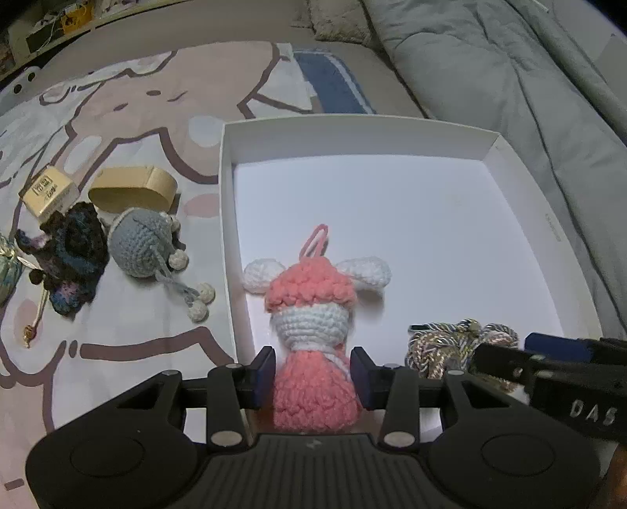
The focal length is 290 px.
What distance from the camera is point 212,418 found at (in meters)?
0.069

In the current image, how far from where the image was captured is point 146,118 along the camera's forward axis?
0.273 m

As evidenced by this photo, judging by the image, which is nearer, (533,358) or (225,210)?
(533,358)

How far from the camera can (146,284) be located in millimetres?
201

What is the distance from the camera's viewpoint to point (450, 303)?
0.716 ft

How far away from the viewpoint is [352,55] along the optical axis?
0.438m

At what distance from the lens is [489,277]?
0.769 ft

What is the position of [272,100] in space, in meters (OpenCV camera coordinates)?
(-0.048, -0.220, 0.295)

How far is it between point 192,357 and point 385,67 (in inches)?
22.47

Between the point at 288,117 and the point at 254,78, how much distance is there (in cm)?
17.0

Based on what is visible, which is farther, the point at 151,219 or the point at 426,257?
the point at 426,257

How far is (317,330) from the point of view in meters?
0.155

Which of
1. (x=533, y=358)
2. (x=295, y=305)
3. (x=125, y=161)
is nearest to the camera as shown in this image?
(x=533, y=358)

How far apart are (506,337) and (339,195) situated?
0.180m

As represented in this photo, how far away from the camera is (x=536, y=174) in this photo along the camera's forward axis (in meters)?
0.242

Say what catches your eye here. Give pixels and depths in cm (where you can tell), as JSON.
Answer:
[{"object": "grey crochet ball", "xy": [141, 245], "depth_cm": 17.4}, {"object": "tan oval box", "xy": [131, 190], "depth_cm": 19.8}, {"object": "pink crochet doll", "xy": [312, 321], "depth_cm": 15.4}, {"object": "patterned sheet", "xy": [129, 102], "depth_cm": 28.3}, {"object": "white box", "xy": [229, 204]}]

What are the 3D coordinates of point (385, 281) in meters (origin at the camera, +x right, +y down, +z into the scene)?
(0.044, -0.002, 0.174)

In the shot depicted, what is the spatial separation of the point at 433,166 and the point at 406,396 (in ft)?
0.921
